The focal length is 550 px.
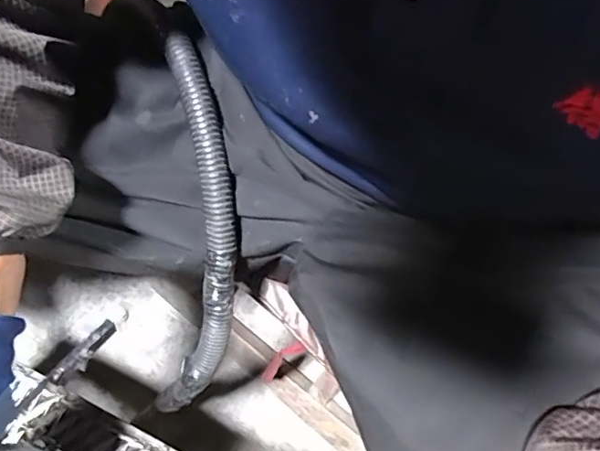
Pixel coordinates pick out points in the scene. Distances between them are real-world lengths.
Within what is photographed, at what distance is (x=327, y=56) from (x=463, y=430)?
204 millimetres

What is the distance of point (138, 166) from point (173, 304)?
0.357m

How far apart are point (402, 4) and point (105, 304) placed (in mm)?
585

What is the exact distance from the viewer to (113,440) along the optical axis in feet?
1.387

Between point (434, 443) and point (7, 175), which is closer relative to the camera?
point (7, 175)

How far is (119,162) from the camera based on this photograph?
35.1cm

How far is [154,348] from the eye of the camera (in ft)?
2.159

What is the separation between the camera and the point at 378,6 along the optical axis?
0.208 m

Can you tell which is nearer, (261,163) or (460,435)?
(460,435)

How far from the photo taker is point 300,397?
2.101 feet

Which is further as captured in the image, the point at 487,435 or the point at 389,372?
the point at 389,372

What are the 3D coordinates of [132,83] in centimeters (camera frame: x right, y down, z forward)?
(-11.3, -9.6, 35.6)

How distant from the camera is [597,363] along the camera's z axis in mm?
298

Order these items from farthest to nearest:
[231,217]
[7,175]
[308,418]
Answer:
[308,418]
[231,217]
[7,175]

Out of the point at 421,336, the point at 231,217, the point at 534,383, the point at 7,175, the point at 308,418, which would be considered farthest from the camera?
the point at 308,418

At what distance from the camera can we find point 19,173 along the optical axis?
270 millimetres

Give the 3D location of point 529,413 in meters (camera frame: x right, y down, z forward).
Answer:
(0.110, 0.092, 0.291)

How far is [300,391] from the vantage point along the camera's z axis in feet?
2.058

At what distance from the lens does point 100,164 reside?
0.344 metres

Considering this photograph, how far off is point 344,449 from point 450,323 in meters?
0.362

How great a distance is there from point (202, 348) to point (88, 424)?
0.116 metres

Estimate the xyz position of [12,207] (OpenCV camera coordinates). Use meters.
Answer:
(-0.143, -0.009, 0.253)

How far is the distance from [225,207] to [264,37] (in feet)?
0.494
